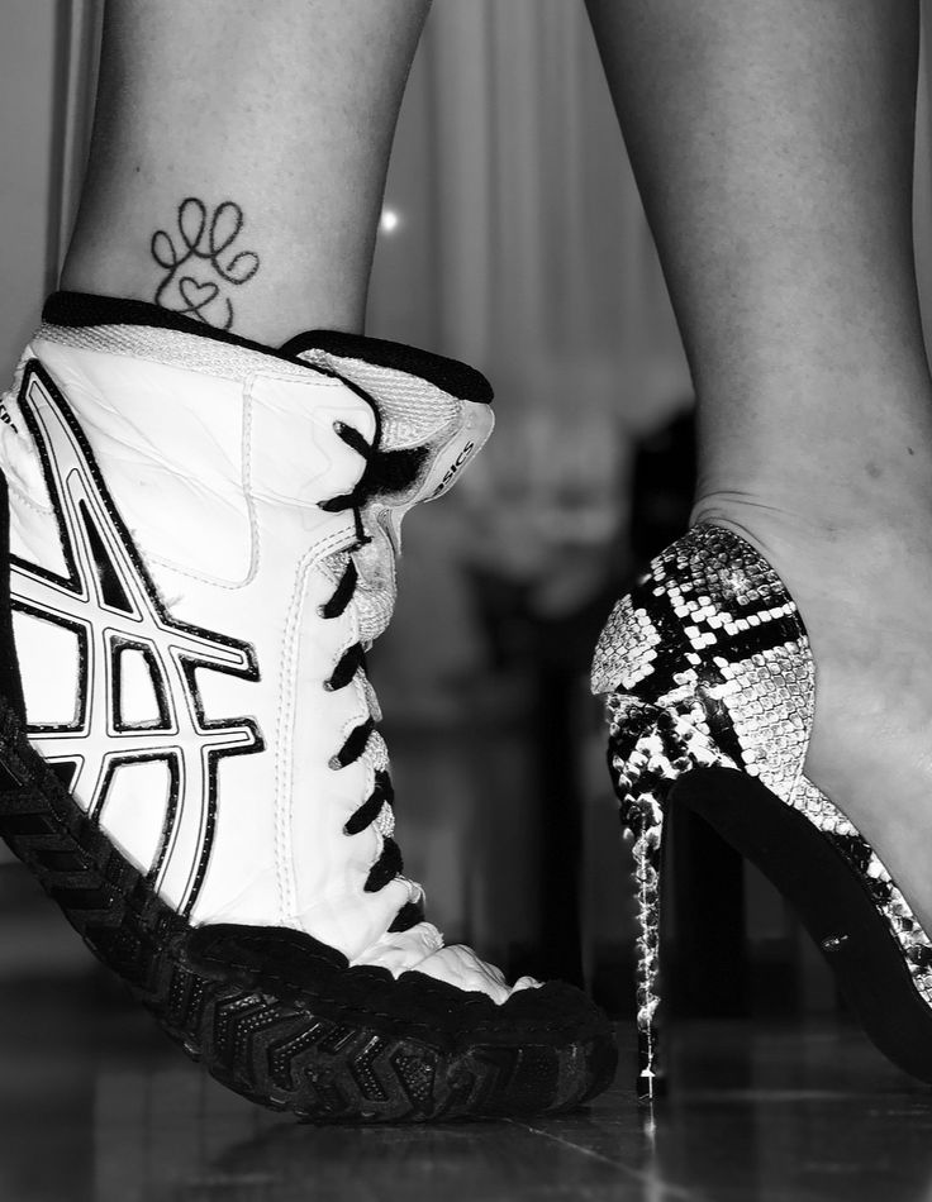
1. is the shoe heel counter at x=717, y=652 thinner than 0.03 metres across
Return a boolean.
False
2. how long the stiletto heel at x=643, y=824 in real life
0.117 metres.
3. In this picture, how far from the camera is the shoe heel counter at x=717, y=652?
0.546 metres.
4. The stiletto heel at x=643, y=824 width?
0.011 metres.
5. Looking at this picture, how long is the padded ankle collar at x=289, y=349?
0.124 metres.
